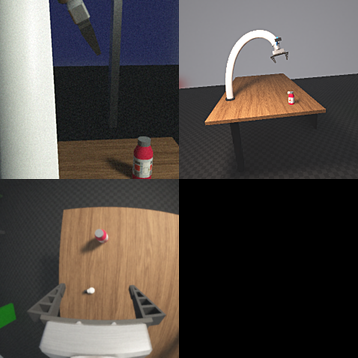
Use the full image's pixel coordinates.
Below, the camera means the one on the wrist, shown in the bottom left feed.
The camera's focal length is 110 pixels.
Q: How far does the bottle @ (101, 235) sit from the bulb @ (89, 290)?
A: Roughly 24.6 cm
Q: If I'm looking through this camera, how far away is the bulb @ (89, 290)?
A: Roughly 50.0 cm
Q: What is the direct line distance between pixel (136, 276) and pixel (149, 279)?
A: Roughly 6.3 cm
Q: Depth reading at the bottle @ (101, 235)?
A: Roughly 38.6 cm
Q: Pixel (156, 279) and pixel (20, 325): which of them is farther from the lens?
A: Pixel (20, 325)
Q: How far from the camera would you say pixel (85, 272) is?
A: Roughly 52.4 cm
